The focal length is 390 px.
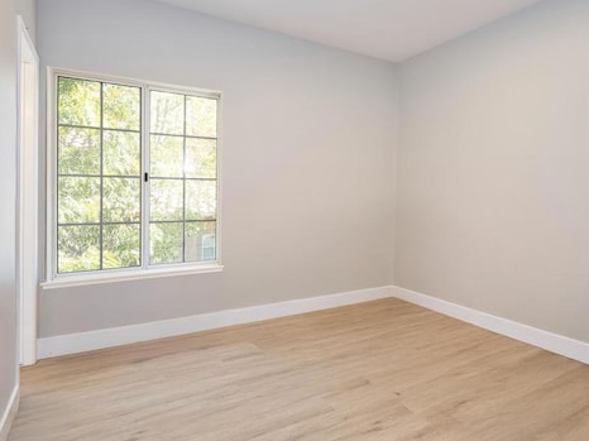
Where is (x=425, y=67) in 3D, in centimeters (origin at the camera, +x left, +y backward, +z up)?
(-149, -424, 174)

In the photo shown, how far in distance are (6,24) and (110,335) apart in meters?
2.32

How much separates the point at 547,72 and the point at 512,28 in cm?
58

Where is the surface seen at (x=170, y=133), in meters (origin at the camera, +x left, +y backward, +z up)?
(1.12, -3.68, 0.80)

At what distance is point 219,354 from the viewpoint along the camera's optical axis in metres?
3.21

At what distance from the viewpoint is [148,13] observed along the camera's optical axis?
3433mm

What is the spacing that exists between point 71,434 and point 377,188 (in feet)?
11.8

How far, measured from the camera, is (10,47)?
86.9 inches

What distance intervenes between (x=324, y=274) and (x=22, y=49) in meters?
3.18

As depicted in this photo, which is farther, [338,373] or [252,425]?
[338,373]

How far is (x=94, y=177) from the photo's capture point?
3407mm

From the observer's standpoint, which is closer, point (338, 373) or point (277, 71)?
point (338, 373)

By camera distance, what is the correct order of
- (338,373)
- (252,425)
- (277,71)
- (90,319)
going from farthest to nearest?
(277,71) > (90,319) > (338,373) > (252,425)

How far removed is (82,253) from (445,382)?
2.99 meters

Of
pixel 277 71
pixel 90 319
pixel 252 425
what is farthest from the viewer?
pixel 277 71

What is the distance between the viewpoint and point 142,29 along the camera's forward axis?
3418 mm

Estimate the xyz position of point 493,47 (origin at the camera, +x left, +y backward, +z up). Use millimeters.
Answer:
(-1870, -3429, 1624)

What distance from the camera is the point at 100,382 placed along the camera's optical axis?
280cm

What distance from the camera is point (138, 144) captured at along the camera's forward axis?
11.7 ft

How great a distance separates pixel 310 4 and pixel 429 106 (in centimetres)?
173

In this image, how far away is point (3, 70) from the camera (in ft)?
6.76

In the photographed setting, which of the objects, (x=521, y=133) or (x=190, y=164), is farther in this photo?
(x=190, y=164)

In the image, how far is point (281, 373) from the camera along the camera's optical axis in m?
2.84
